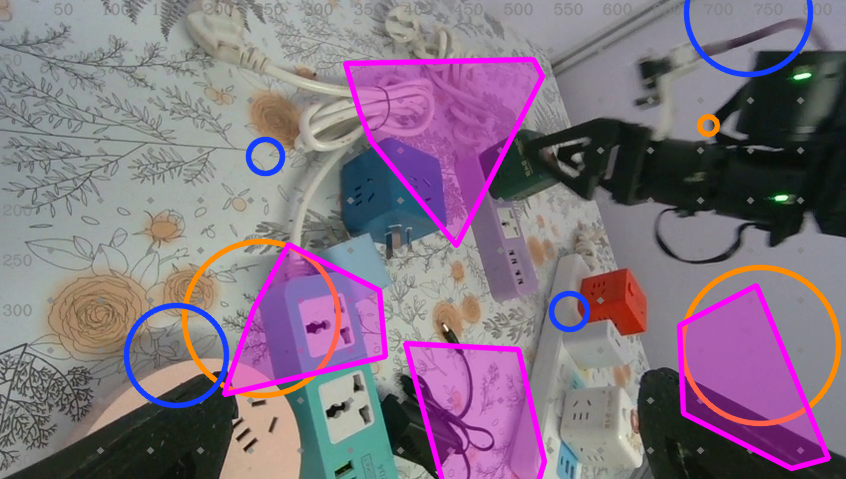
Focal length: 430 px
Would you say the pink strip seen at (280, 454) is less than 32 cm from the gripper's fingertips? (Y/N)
Y
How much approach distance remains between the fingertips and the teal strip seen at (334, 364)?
The fingertips would draw even with the teal strip seen at (334, 364) after a forward move of 13.0 cm.
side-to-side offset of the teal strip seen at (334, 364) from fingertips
Lining my fingers up with the teal strip seen at (334, 364) takes a sideways move of 5.8 cm left.
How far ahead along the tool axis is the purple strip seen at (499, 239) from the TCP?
Moving straight along its axis, the tool tip reaches the level of the purple strip seen at (499, 239) after 33.1 cm.
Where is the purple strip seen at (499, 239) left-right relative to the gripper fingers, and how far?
The left/right gap between the gripper fingers and the purple strip seen at (499, 239) measures 7.0 cm right.
